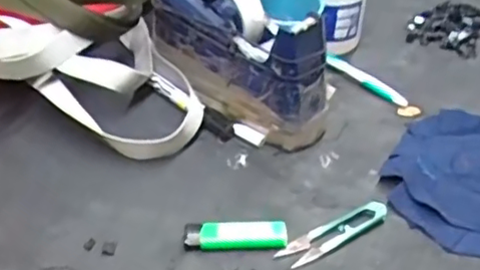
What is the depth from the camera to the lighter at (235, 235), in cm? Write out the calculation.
Opposite edges: (183, 237), (287, 235)
True span across the view ~ 8.3 cm
Span in pixels = sqrt((287 - 183)**2 + (237 - 235)**2) = 104 px
Focal length ~ 630 px
Distance = focal length * true span / span in pixels = 630 * 8.3 / 104 = 50.3 cm
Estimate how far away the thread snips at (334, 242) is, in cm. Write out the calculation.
Opposite edges: (275, 258), (379, 201)
True span across the view ~ 9.6 cm
Span in pixels = sqrt((379 - 275)**2 + (258 - 201)**2) = 119 px
Distance = focal length * true span / span in pixels = 630 * 9.6 / 119 = 50.8 cm
